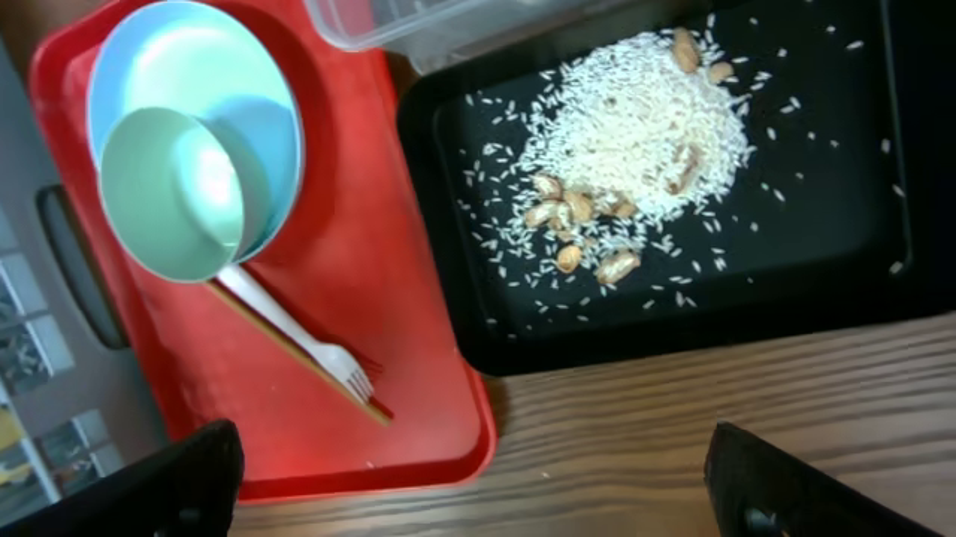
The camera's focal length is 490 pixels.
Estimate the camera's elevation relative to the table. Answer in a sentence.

It's 31.0 cm up.

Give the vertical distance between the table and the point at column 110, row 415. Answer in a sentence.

Its height is 3.6 cm.

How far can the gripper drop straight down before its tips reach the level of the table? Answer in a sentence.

The tips are 22.9 cm up.

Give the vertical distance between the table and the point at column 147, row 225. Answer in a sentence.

It's 2.5 cm up.

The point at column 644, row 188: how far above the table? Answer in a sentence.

It's 0.0 cm up.

